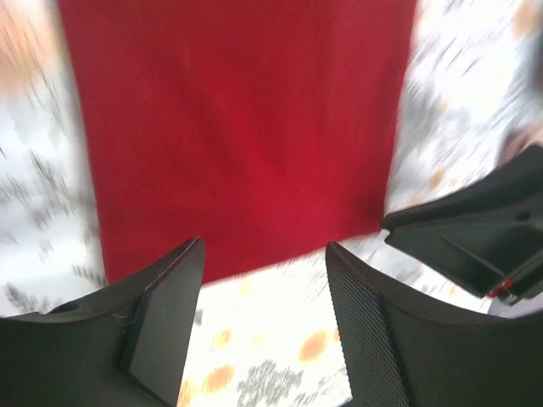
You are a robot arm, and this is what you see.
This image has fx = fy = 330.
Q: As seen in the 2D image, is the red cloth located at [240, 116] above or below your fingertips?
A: above
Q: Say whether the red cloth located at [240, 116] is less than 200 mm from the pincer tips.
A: yes
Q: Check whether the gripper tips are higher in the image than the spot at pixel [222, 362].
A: yes
